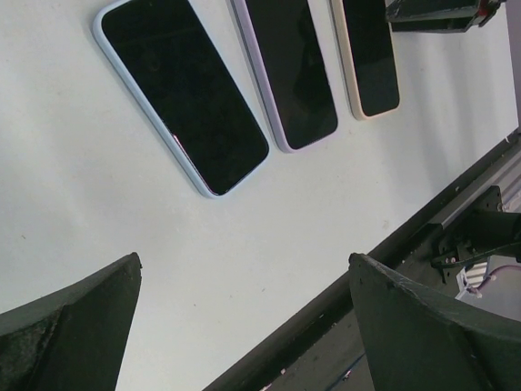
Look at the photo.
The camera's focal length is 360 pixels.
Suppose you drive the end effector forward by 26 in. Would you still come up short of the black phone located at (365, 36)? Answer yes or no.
no

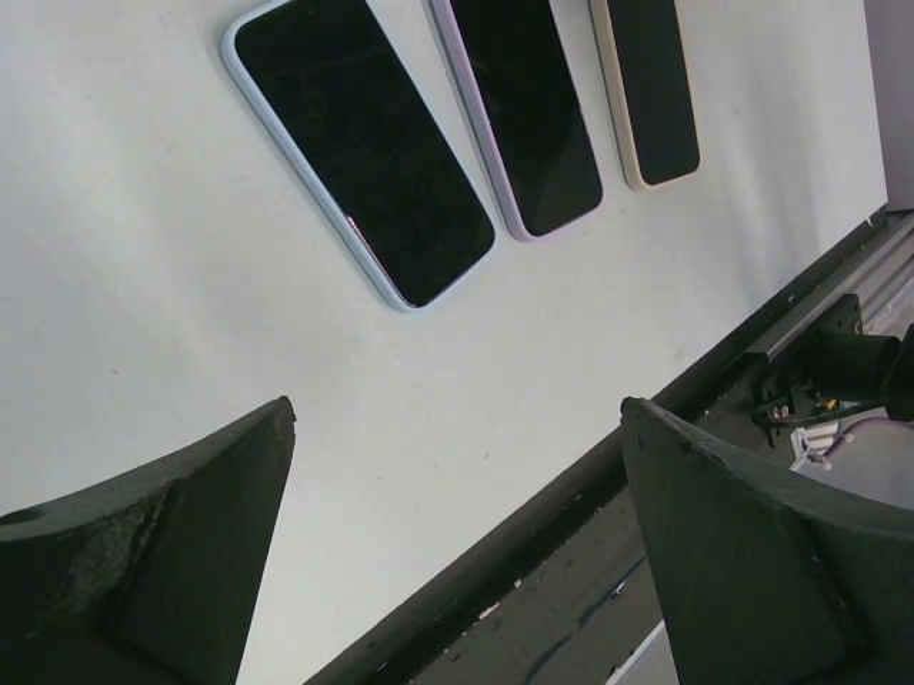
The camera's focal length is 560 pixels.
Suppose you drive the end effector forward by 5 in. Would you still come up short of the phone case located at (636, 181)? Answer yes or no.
yes

